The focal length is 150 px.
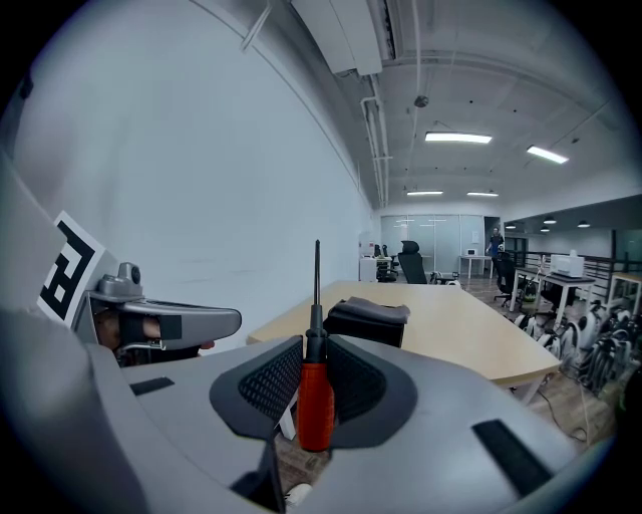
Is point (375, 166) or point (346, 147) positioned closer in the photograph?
point (346, 147)

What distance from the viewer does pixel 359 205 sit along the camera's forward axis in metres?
2.488

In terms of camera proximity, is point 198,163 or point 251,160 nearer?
point 198,163

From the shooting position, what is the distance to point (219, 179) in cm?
41.4

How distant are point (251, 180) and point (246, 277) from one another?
381mm

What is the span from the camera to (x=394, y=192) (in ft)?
13.194

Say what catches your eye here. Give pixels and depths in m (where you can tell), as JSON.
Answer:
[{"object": "black box", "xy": [368, 323], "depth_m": 0.431}, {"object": "screwdriver", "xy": [315, 402]}]

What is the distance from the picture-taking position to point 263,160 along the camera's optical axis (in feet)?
1.901

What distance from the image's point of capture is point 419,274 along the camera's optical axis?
160.8cm

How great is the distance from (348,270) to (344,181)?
1.082 metres

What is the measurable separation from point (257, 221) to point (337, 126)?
1.816m

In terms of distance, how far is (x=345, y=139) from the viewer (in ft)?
6.038

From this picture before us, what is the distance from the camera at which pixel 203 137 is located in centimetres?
33.2

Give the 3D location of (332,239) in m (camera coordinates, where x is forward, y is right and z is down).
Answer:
(1.331, 0.099, -0.151)

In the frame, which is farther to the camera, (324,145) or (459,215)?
(459,215)

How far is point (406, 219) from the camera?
394.5 cm

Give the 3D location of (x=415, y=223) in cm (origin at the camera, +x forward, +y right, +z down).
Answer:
(386.0, 269.1, -94.3)

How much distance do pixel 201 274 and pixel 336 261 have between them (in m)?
1.158
